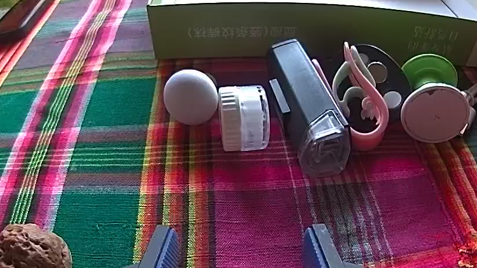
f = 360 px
Suppose this photo were printed on window glass so it reads correctly from indoors. Seen from outdoors, is the round white disc to the left or right of the grey ball?
Left.

If the robot shifts sideways to the camera's right, does it go away from or toward the pink clip?
Toward.

If you cropped rows off the bottom of the photo one at a time, which of the round white disc or the separate lone walnut would disappear first?
The separate lone walnut.

To slide the separate lone walnut toward the centre of the photo, which side of it should I push, left or right?
Left.

After img = np.fliplr(img), which side of the pink clip is the grey ball on, left or right?
Right.

From the camera's view, which of left or right makes the statement 'the black torch lies to the ___ of the separate lone walnut' untrue?
Left.

